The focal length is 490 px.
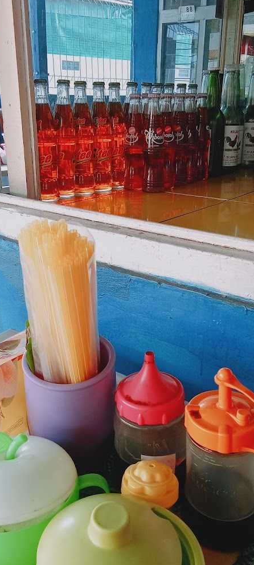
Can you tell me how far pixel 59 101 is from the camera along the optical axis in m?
1.38

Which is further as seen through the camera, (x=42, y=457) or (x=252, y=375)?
(x=252, y=375)

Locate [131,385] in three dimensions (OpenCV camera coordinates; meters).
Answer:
(0.01, 0.13, 0.62)

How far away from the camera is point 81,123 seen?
138 cm

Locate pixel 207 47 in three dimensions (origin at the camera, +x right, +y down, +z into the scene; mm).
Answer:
(413, -1215, 2556)

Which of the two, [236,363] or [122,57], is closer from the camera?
[236,363]

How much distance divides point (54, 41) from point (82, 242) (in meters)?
3.25

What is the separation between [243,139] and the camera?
70.7 inches

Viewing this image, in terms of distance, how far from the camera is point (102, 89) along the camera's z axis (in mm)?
1446

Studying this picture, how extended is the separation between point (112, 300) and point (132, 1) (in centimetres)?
280

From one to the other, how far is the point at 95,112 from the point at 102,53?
8.12 feet

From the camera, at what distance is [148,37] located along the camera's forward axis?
3183mm

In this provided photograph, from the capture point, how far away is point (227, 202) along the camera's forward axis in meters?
1.27

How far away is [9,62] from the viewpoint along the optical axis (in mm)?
1066

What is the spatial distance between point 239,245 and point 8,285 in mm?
652

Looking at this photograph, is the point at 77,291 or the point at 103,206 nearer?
the point at 77,291

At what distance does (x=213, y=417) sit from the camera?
53cm

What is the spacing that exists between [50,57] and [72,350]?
322 cm

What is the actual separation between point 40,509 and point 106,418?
189mm

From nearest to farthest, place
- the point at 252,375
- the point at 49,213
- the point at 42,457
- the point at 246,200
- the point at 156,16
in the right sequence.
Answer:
the point at 42,457
the point at 252,375
the point at 49,213
the point at 246,200
the point at 156,16

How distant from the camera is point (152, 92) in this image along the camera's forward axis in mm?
1427

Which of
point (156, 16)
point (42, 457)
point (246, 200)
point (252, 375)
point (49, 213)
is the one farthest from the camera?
point (156, 16)

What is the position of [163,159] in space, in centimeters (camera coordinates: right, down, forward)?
(10, -35, 140)
